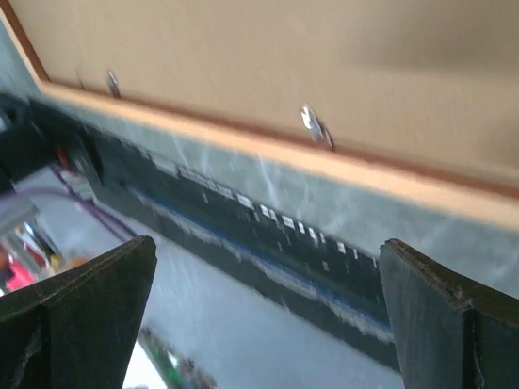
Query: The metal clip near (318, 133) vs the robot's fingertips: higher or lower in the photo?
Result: higher
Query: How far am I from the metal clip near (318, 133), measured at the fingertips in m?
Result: 0.091 m
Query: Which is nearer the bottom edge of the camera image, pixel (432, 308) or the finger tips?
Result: pixel (432, 308)
